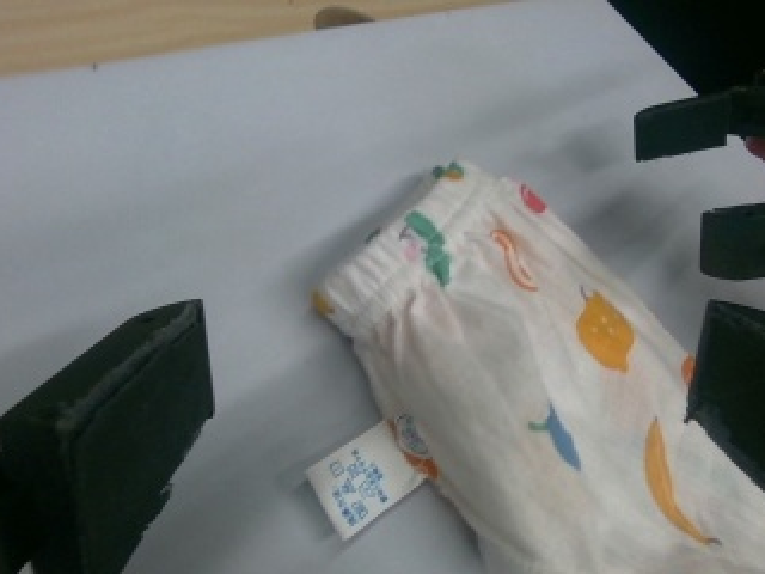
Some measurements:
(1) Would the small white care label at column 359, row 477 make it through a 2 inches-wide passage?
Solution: Yes.
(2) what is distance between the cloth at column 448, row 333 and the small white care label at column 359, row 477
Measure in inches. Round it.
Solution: 2
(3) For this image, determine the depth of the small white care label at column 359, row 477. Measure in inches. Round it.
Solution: 6
